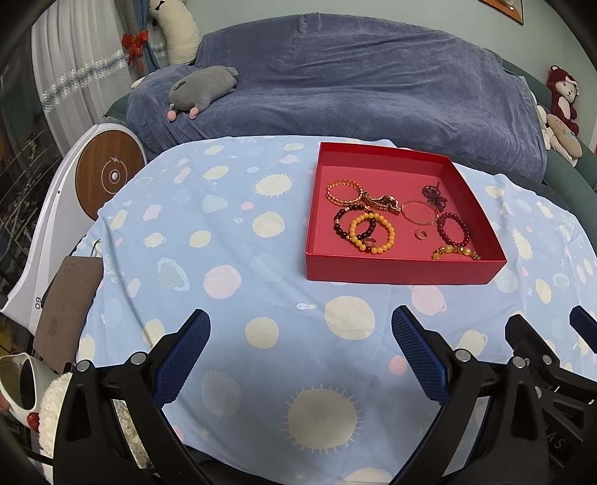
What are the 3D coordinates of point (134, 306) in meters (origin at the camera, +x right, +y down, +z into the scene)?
(-0.212, 0.083, 0.234)

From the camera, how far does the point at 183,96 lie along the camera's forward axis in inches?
33.03

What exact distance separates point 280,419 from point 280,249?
0.193 m

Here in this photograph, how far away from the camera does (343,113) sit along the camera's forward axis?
796mm

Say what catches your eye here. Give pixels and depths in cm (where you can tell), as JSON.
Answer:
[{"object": "grey plush toy", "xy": [203, 91], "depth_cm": 87.4}, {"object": "shallow red box", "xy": [395, 267], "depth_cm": 21.4}, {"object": "yellow bead bracelet", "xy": [373, 232]}, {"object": "dark red bead bracelet", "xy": [453, 231]}, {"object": "brown card", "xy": [67, 309]}, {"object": "thin pink bangle", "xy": [419, 211]}]

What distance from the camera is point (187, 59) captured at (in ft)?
3.611

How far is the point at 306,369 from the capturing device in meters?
0.188

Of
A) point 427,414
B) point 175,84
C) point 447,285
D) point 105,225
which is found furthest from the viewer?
point 175,84

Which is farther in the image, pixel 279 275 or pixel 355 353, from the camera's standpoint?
pixel 279 275

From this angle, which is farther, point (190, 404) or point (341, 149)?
point (341, 149)

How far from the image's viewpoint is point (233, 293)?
0.246 metres

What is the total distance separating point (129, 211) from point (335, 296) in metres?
0.422

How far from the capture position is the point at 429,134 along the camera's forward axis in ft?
2.478

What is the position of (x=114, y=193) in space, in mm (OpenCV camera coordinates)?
(-849, -225, 790)

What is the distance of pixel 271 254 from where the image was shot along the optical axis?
27.9 centimetres

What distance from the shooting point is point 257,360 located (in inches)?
7.70

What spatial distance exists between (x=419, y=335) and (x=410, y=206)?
0.290 metres

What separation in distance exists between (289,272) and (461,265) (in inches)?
7.60
